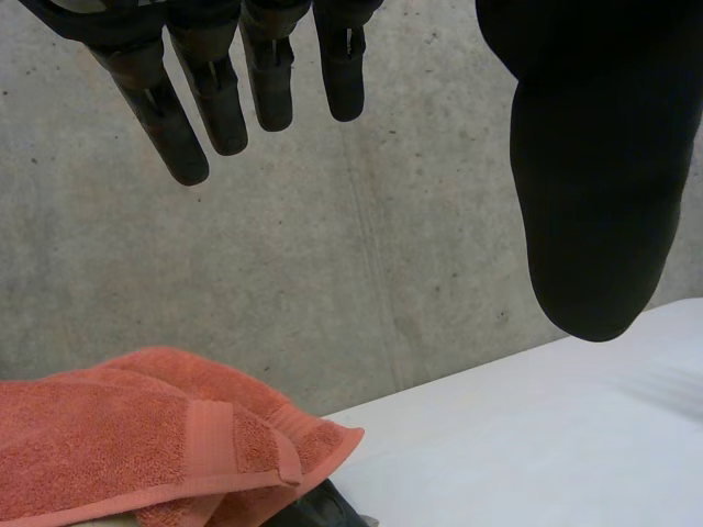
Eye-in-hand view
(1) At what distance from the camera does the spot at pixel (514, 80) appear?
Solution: That's 76.6 cm.
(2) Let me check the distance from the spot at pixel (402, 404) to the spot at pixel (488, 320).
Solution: Roughly 22.5 cm.
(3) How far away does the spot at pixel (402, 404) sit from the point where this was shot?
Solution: The spot at pixel (402, 404) sits about 67.1 cm away.
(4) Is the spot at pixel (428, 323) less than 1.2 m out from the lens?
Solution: Yes
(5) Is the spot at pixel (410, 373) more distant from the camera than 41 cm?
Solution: Yes
